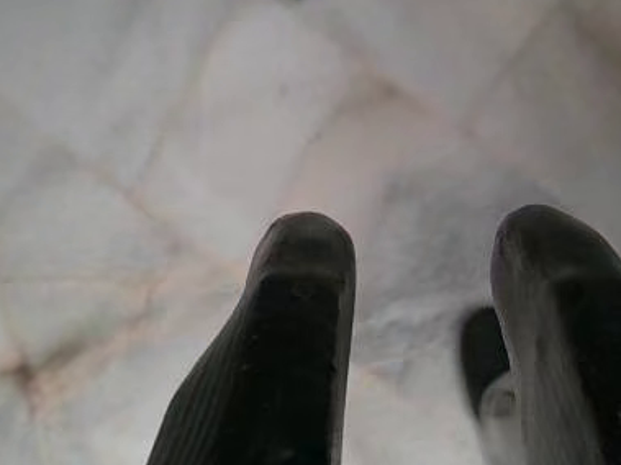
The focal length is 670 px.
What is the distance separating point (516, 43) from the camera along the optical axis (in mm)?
632

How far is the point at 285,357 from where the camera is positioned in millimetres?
65

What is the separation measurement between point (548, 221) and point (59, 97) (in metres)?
0.733

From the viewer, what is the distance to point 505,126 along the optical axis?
2.077 feet

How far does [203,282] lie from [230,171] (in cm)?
11.6

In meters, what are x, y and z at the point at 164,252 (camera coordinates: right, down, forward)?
(-0.147, 0.020, 0.705)

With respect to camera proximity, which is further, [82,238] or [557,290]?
[82,238]

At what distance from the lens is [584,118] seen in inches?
24.30

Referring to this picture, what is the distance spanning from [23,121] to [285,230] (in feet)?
2.403

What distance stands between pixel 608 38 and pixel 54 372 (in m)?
0.652

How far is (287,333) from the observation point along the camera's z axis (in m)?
0.067

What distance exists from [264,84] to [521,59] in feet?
0.851

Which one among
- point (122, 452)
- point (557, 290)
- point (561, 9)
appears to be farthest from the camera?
point (122, 452)

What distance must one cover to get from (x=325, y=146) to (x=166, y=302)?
0.742 feet

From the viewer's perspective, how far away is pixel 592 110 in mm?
616

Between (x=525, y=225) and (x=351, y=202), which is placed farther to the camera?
(x=351, y=202)

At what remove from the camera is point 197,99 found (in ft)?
2.304

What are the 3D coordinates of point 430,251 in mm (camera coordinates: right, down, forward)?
(118, 18, 647)

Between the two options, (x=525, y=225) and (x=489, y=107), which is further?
(x=489, y=107)

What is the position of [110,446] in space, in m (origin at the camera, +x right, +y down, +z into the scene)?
(-0.200, 0.216, 0.711)

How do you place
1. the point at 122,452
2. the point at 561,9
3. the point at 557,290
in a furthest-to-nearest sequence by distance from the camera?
the point at 122,452 → the point at 561,9 → the point at 557,290

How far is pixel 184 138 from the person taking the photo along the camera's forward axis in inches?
27.72

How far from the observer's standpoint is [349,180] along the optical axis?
66.5 cm
